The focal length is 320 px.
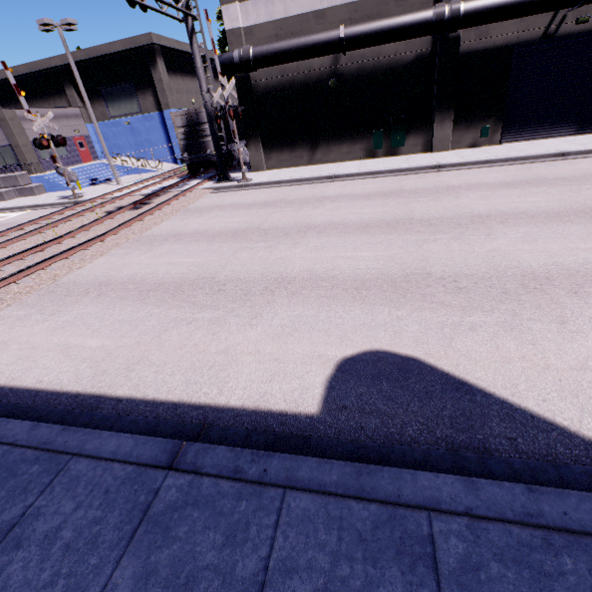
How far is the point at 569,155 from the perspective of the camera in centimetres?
1397

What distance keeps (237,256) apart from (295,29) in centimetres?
1526

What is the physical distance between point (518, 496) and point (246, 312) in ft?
15.7

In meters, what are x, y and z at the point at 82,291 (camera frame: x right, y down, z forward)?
(-5.61, -0.13, 8.29)

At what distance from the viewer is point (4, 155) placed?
27451 mm

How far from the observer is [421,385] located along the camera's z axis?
422cm

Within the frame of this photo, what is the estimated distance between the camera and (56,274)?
9.46 m

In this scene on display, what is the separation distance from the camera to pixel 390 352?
15.9ft

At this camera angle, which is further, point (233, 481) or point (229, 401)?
point (229, 401)

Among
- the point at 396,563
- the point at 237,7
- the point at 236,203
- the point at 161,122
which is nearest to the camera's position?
the point at 396,563

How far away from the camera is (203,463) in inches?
131

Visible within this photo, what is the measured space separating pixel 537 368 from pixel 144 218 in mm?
14402

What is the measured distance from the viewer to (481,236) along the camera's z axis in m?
8.02

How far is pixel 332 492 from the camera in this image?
9.62 feet

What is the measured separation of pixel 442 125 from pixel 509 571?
65.4 feet

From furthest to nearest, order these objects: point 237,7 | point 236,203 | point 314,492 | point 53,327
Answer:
point 237,7 > point 236,203 > point 53,327 > point 314,492

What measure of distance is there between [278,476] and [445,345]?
3116 mm

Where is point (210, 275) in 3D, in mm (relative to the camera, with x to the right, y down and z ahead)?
(-2177, -530, 8105)

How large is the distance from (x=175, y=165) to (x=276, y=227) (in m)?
27.0

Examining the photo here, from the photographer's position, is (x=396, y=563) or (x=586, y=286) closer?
(x=396, y=563)

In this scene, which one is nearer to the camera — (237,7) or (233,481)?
(233,481)

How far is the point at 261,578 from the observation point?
2475 mm

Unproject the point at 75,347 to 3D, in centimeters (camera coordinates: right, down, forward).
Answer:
(-421, 97, 605)
